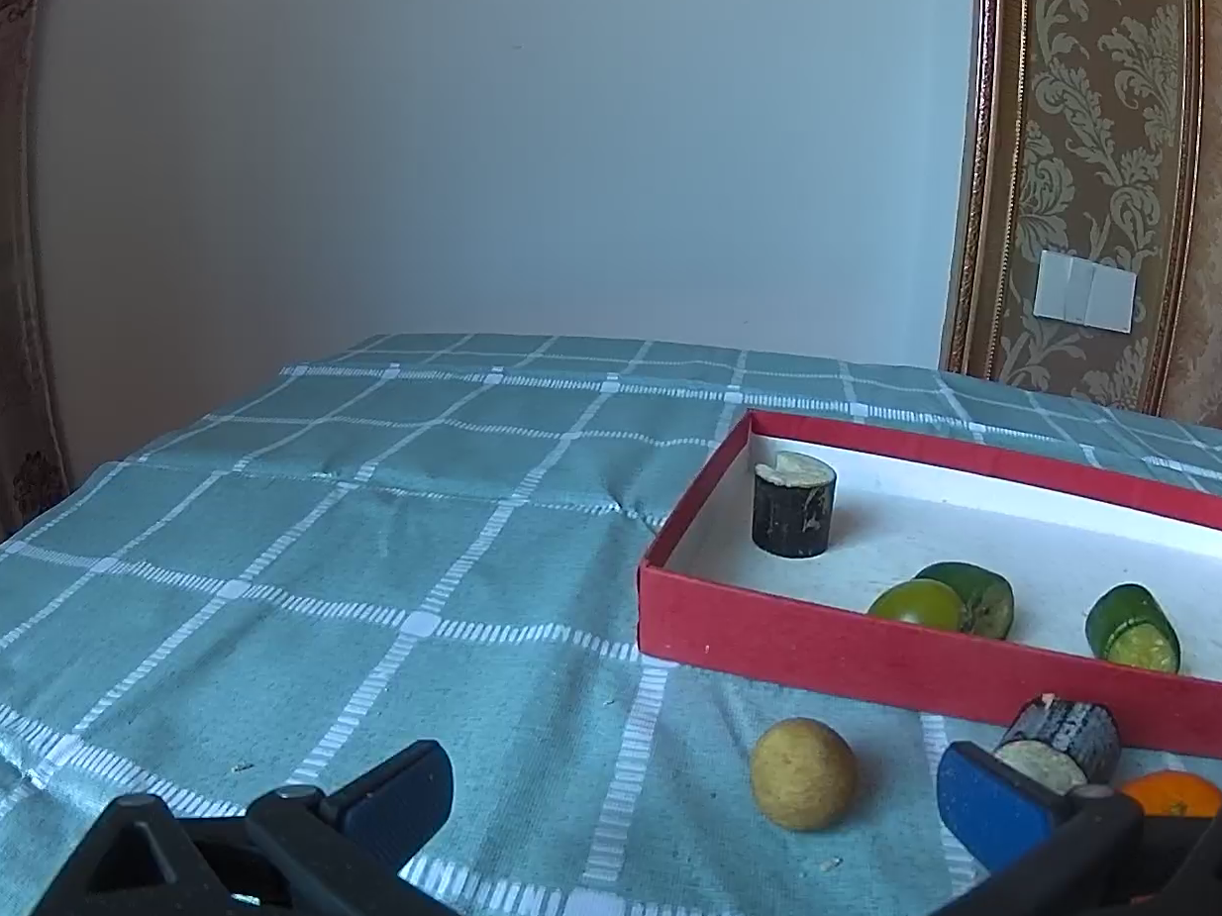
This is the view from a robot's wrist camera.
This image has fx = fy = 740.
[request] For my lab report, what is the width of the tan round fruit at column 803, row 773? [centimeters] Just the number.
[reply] 2.7
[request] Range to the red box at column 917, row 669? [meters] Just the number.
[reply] 0.217
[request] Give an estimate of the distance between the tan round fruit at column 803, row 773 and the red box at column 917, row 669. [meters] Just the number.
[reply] 0.064
